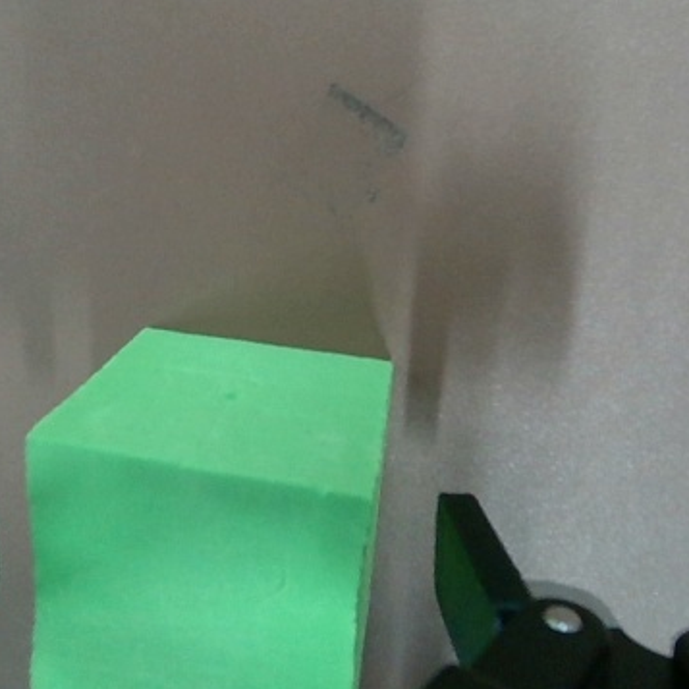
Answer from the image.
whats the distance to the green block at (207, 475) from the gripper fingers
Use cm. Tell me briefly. approx 4.9 centimeters
